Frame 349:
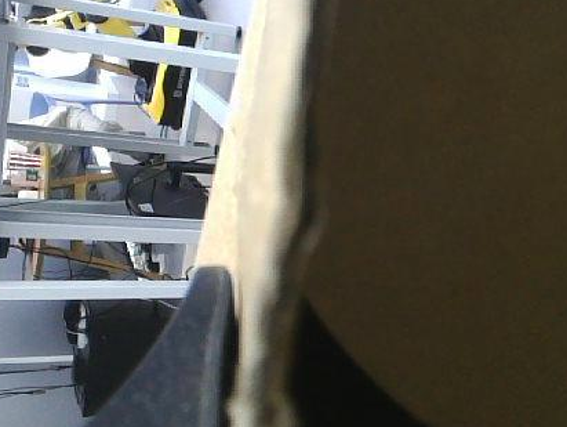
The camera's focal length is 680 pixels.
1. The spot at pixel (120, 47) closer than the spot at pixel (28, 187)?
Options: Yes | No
Yes
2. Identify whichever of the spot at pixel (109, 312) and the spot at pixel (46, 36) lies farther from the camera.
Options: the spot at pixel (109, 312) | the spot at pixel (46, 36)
the spot at pixel (109, 312)
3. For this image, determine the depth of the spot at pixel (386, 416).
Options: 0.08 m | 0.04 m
0.08 m
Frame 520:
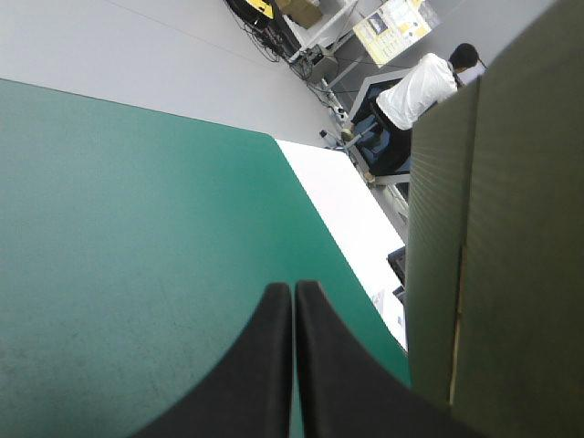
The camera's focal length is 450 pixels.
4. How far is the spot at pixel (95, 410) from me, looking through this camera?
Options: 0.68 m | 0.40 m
0.40 m
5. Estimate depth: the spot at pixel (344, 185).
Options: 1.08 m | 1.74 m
1.74 m
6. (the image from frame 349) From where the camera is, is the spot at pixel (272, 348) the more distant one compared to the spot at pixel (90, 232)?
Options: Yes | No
No
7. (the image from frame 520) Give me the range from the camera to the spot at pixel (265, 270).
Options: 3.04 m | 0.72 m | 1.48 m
0.72 m
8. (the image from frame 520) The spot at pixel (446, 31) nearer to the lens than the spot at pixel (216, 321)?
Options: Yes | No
No
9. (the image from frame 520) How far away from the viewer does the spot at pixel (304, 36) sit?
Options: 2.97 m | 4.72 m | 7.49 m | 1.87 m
4.72 m
